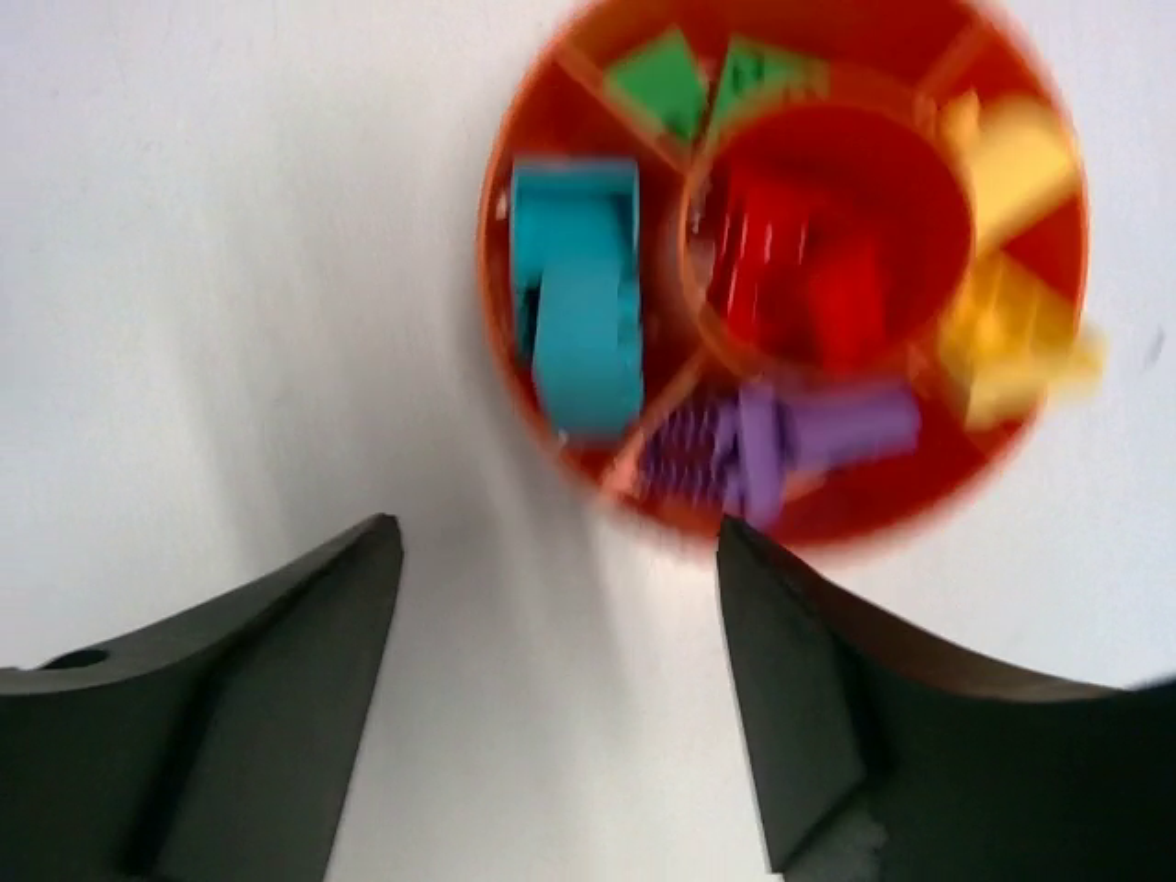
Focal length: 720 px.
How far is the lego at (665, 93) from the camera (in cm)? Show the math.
Actual size ≈ 2.7 cm
Endpoints: (637, 49), (694, 137)
Size in pixels = √((694 − 637)² + (137 − 49)²) = 105 px
Distance = focal length × actual size / size in pixels = 720 × 2.7 / 105 = 18.5 cm
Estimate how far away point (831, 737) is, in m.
0.084
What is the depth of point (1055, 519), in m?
0.280
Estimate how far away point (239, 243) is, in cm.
25.3
